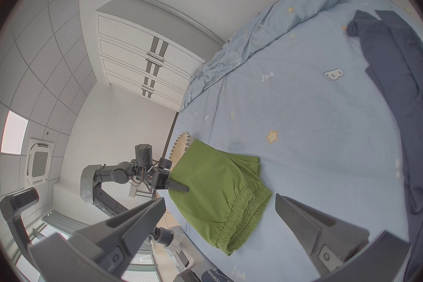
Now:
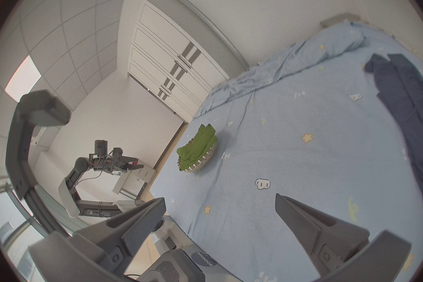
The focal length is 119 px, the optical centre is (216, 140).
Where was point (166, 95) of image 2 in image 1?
[150, 92]
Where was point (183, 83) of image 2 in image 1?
[162, 77]
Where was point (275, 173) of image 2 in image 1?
hidden
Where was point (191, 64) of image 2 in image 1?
[163, 57]
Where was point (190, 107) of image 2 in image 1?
[176, 98]
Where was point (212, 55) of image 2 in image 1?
[180, 43]
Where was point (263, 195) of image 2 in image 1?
hidden
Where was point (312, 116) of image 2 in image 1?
[279, 106]
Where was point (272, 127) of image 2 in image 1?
[239, 123]
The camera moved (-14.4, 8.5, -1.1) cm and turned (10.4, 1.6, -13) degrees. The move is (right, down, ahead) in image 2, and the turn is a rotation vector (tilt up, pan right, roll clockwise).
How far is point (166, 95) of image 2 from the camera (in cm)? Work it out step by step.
Match in image 1: (150, 92)
Lens distortion: too large to triangulate
Depth by eye ≈ 214.6 cm
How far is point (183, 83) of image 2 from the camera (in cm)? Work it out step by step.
Match in image 1: (162, 77)
Lens distortion: too large to triangulate
Depth by eye ≈ 173.0 cm
